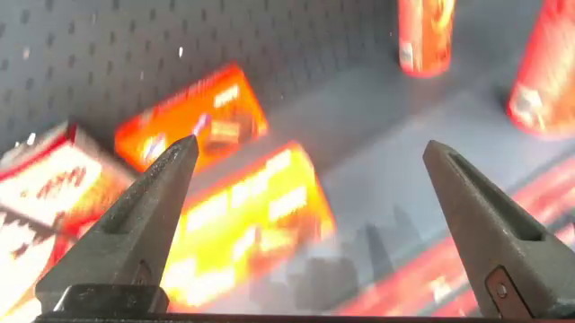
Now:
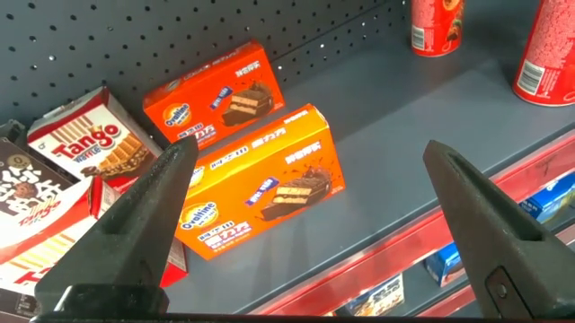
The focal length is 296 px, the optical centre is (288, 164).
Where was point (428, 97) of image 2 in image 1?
[418, 120]
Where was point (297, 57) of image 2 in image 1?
[279, 78]
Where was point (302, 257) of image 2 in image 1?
[291, 307]
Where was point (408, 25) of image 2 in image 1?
[395, 40]
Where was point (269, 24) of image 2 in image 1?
[248, 45]
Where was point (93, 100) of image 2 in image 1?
[59, 136]
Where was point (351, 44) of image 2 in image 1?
[336, 60]
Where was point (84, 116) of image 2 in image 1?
[50, 155]
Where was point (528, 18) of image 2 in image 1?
[517, 31]
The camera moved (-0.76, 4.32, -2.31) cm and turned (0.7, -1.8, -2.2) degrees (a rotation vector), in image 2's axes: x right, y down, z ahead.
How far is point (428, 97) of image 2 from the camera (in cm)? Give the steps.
In image 1: (418, 120)
Lens distortion: small
Corrected for the turn = (418, 120) rotated by (-0.7, 1.8, 2.2) degrees = (431, 128)
Shift in y = 128 − 97 = 31 px
Pixels from centre = 128 − 164 = -36 px
Depth = (focal length × move down − pixels from centre × move ahead) ÷ shift = (296 × 4.32 − (-36) × (-2.31)) ÷ 31 = (1278.72 − 83.16) ÷ 31 = 1195.56 ÷ 31 = 38.6 cm
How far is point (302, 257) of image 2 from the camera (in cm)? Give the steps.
In image 1: (291, 307)
Lens distortion: small
Corrected for the turn = (291, 307) rotated by (-0.7, 1.8, 2.2) degrees = (295, 312)
Shift in y = 312 − 257 = 55 px
Pixels from centre = 312 − 164 = 148 px
Depth = (focal length × move down − pixels from centre × move ahead) ÷ shift = (296 × 4.32 − 148 × (-2.31)) ÷ 55 = (1278.72 − (-341.88)) ÷ 55 = 1620.6 ÷ 55 = 29.5 cm
